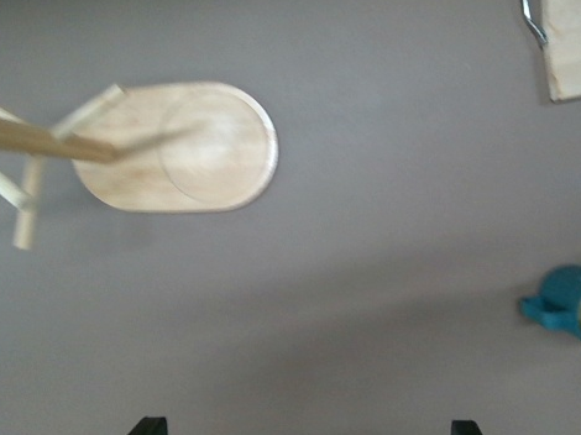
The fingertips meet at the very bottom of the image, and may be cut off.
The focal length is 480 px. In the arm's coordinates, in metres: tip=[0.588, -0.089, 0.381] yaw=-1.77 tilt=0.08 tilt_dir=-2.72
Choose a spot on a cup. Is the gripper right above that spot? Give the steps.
Cup: pixel (579, 302)
Spot straight below the gripper: (316, 250)
Offset right in the picture ≈ 0.261 m
Offset up in the picture ≈ -0.045 m
Picture right, in the arm's axes = (cos(yaw), sin(yaw)) = (cos(-1.77), sin(-1.77)) = (-0.198, -0.980)
Picture up, in the arm's axes = (-sin(yaw), cos(yaw)) = (0.980, -0.198)
Move = offset right · picture right + offset up · picture up = 0.261 · (-0.198, -0.980) + (-0.045) · (0.980, -0.198) = (-0.096, -0.247) m
Target = tip + move = (0.588, -0.089) + (-0.096, -0.247) = (0.492, -0.336) m
Distance to move = √((-0.096)² + (-0.247)²) = 0.265 m
Lined up (within 0.02 m)? 0.265 ≥ 0.02, so no
